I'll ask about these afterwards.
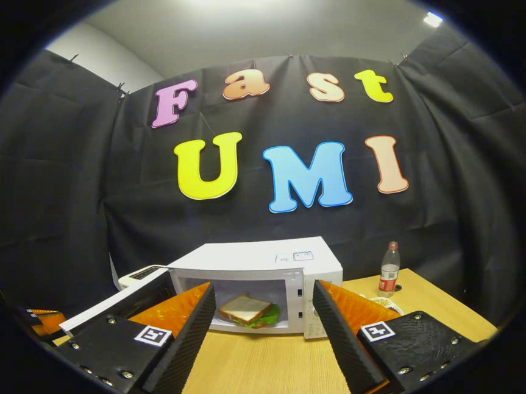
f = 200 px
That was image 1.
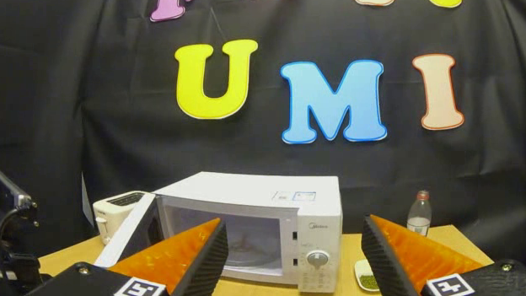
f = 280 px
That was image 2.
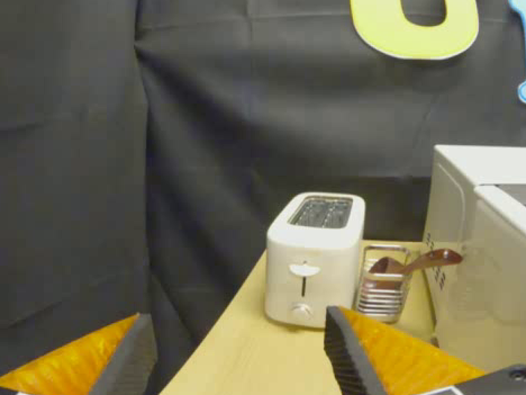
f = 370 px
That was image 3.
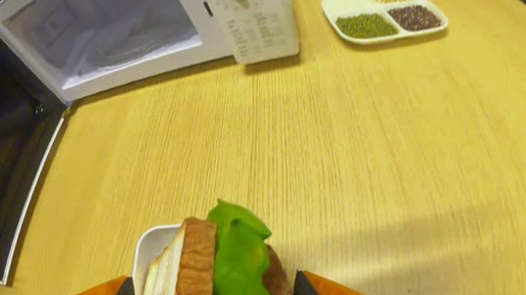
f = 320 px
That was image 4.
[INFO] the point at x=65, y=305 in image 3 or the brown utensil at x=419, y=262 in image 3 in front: The brown utensil at x=419, y=262 in image 3
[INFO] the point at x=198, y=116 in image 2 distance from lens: 36.8 inches
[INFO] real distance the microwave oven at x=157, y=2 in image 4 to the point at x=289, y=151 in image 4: 14.5 inches
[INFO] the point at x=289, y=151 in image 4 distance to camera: 11.8 inches
